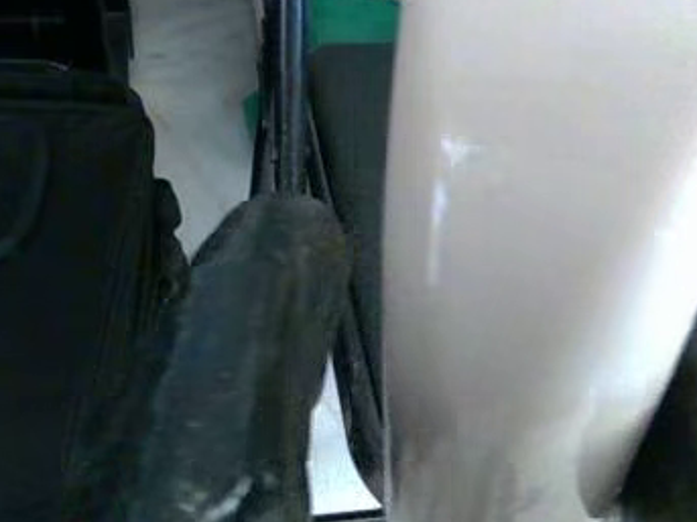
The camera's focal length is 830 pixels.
What's the range from the camera to the pale handle located at (586, 153)? Give it in cm.

approx. 5.7 centimeters

camera to the spot at pixel (580, 470) distance pls
Give it in cm.

approx. 7.1 centimeters

How far is the spot at pixel (612, 480) from where the picture was taken? Give it in cm.

approx. 7.4 centimeters

What distance separates the spot at pixel (580, 470) from the pale handle located at (586, 153)? Give it in cm.

approx. 2.9 centimeters

Need the closer of the spot at pixel (421, 169) and the spot at pixel (342, 285) to the camera.

the spot at pixel (421, 169)

How far away from the viewer does the spot at pixel (626, 334) sit? Give it in cm.

approx. 6.1 centimeters

